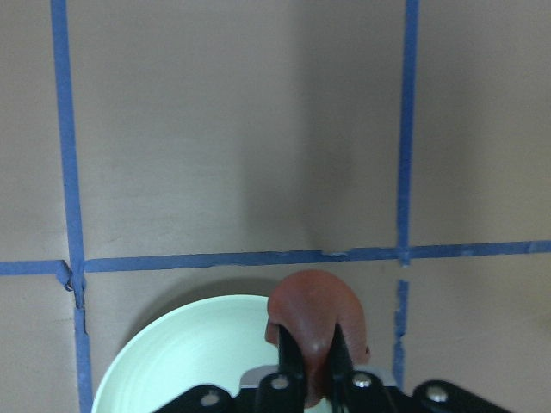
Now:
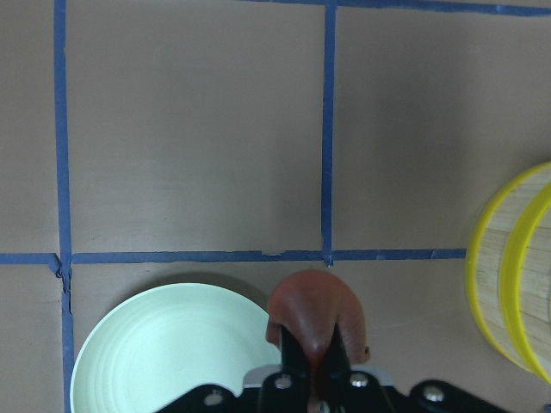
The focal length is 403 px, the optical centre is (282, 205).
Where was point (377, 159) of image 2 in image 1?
[466, 131]
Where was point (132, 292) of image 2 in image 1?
[163, 307]
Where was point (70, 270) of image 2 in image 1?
[83, 281]
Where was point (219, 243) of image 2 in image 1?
[270, 242]
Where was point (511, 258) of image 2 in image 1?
out of view
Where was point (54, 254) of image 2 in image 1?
[63, 261]
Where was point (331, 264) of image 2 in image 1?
[407, 263]
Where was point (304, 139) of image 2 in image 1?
[375, 107]
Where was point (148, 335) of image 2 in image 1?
[184, 359]
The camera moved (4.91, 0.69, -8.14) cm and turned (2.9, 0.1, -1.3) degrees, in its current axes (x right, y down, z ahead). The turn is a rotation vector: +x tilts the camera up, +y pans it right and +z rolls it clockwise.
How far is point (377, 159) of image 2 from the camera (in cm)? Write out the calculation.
In image 1: (466, 131)
Lens distortion: small
Without the rotation = (466, 131) rotated by (-2.9, -0.1, 1.3) degrees = (465, 156)
Shift in x = 465 − 377 = 88 px
Pixels from centre = 465 − 282 = 183 px
Depth = (focal length × move right − pixels from centre × move ahead) / shift = (403 × 4.91 − 183 × (-8.14)) / 88 = (1978.73 − (-1489.62)) / 88 = 3468.35 / 88 = 39.4 cm
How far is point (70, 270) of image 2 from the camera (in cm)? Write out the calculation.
In image 1: (83, 281)
Lens distortion: small
Without the rotation = (83, 281) rotated by (-2.9, -0.1, 1.3) degrees = (78, 298)
Shift in y = 298 − 270 = 28 px
Pixels from centre = 298 − 205 = 93 px
Depth = (focal length × move down − pixels from centre × move ahead) / shift = (403 × 0.69 − 93 × (-8.14)) / 28 = (278.07 − (-757.02)) / 28 = 1035.09 / 28 = 37.0 cm
